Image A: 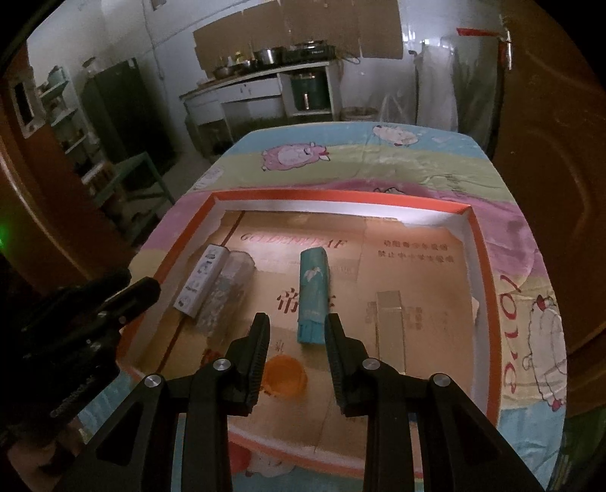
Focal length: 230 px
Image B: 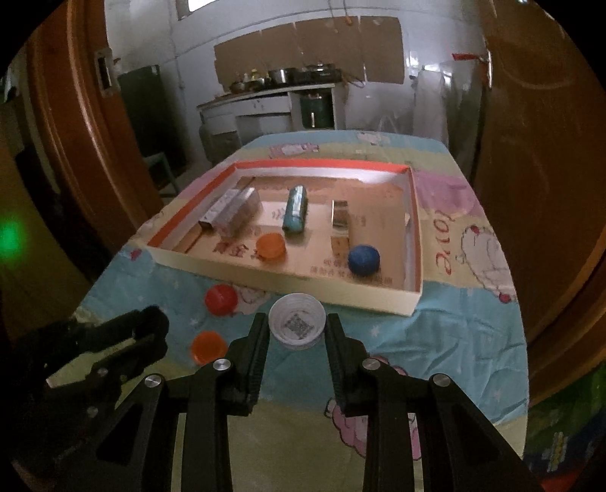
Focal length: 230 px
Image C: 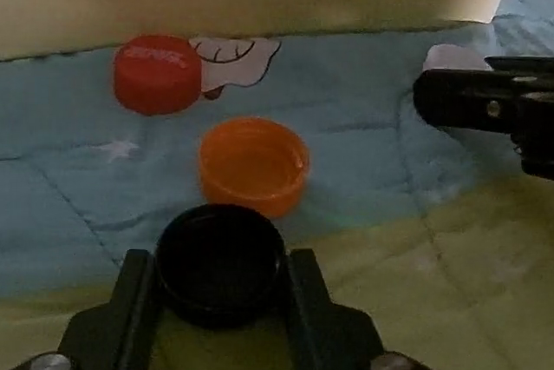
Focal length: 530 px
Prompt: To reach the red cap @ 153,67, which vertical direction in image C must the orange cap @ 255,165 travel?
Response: up

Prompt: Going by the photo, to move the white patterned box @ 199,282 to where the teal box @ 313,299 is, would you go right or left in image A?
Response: right

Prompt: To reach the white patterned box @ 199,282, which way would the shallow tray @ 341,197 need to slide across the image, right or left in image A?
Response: left

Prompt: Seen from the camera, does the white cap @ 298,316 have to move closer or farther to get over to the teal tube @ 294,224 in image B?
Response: farther

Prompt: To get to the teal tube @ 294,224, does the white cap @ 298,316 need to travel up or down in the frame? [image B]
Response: up

